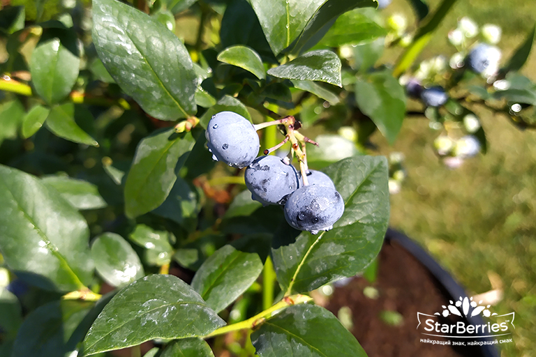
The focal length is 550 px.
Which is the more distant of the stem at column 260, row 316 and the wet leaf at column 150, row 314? stem
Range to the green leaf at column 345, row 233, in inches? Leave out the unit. 6
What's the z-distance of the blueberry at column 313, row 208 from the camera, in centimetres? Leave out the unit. 14
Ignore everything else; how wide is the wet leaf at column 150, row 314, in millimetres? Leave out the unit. 15
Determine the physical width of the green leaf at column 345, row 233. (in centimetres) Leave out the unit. 3
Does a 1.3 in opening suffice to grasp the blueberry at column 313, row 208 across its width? yep
